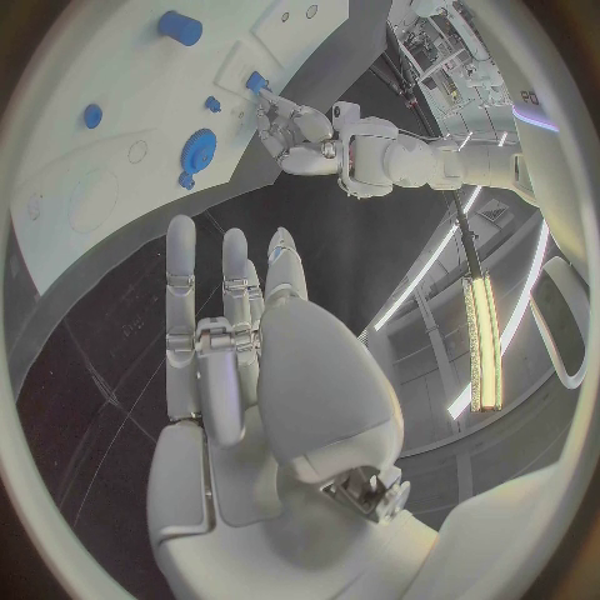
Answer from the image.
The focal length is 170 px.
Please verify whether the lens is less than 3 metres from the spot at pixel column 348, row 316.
Yes
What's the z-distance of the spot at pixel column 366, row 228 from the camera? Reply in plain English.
Depth: 1.1 metres.
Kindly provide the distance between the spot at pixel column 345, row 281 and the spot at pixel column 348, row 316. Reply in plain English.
Just about 0.3 metres.
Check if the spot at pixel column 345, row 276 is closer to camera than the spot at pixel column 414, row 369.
Yes
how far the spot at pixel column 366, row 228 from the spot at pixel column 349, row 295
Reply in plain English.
I get 0.4 metres.
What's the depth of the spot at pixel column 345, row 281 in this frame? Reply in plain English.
I'd estimate 1.3 metres.
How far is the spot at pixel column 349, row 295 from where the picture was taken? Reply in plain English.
It's about 1.3 metres away.
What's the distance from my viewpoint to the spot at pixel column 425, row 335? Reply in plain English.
The depth is 2.3 metres.
